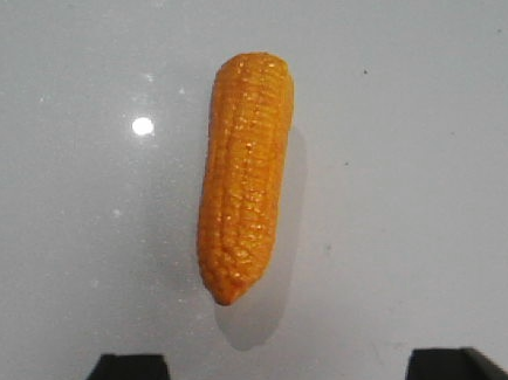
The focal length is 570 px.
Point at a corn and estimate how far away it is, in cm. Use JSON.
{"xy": [253, 85], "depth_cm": 29.3}
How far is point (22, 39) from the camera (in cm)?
35.1
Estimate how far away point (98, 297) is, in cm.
29.5
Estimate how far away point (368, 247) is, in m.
0.312
